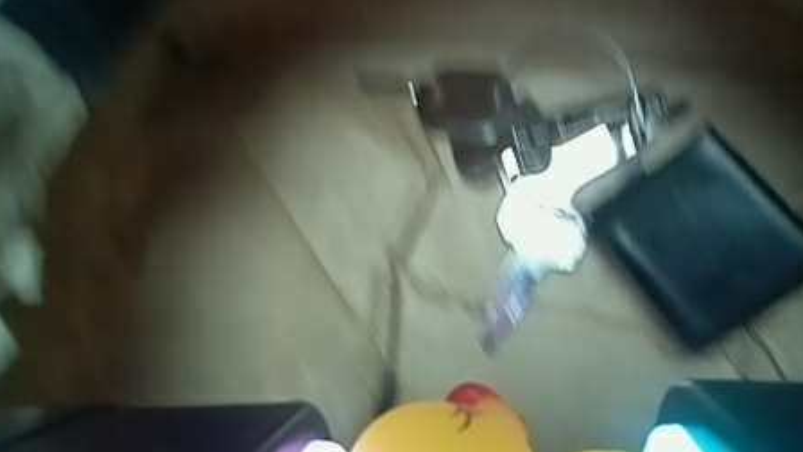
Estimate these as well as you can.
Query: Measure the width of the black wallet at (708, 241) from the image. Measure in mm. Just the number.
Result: 41
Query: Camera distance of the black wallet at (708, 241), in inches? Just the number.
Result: 6.0
